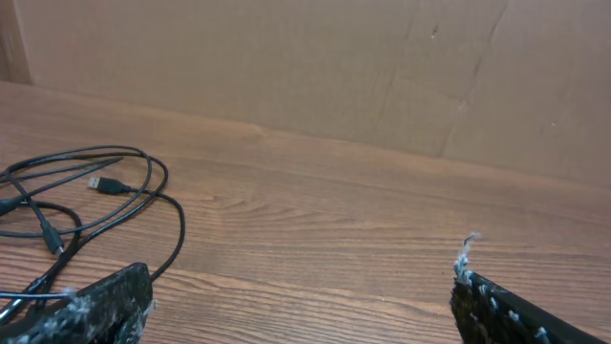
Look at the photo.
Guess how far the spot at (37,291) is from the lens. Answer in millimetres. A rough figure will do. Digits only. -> 243
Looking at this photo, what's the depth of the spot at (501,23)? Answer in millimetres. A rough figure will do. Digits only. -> 526
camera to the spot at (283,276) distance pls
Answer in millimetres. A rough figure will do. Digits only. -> 307
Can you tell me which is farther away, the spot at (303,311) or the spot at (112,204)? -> spot at (112,204)
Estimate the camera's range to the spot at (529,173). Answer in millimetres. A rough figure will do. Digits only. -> 657
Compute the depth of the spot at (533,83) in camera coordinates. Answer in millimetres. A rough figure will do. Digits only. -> 572
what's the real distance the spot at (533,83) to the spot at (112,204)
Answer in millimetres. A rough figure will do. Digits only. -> 710
